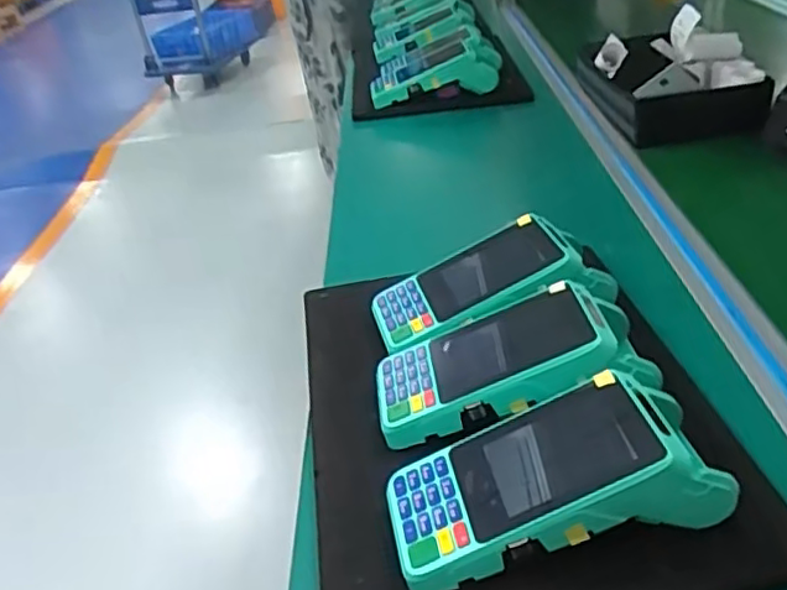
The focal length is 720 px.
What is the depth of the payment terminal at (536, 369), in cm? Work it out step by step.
Endpoints: (380, 431), (654, 363)
Physical size ≈ 18.0 cm
Size in the image = √((654 − 380)² + (431 − 363)²) = 282 px
Distance = focal length × physical size / size in the image = 720 × 18.0 / 282 = 46.0 cm
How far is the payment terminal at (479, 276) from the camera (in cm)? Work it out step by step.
Endpoints: (377, 326), (610, 274)
Physical size ≈ 17.9 cm
Size in the image = √((610 − 377)² + (326 − 274)²) = 239 px
Distance = focal length × physical size / size in the image = 720 × 17.9 / 239 = 53.9 cm
